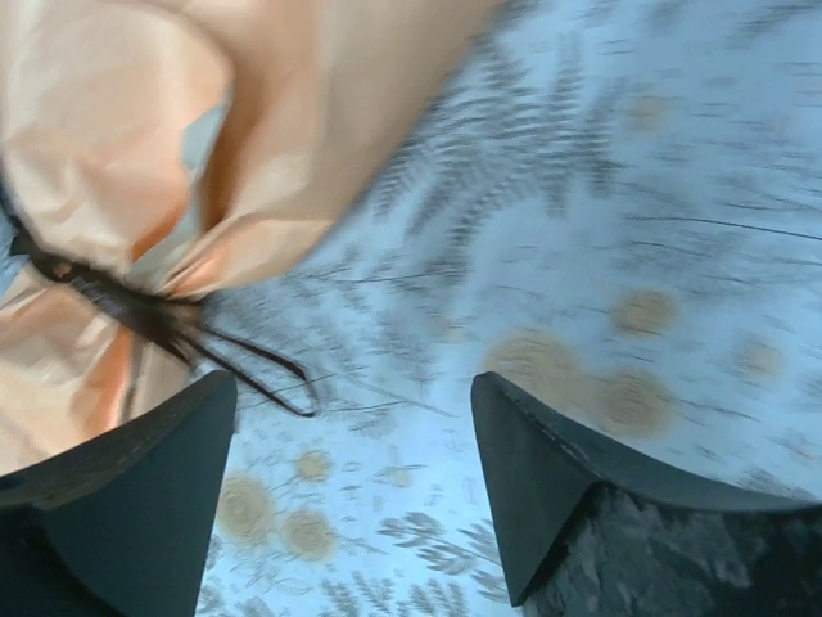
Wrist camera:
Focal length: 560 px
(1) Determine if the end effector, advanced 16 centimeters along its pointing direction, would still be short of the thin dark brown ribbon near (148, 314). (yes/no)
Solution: no
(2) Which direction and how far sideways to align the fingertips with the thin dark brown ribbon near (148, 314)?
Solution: left 10.0 centimeters
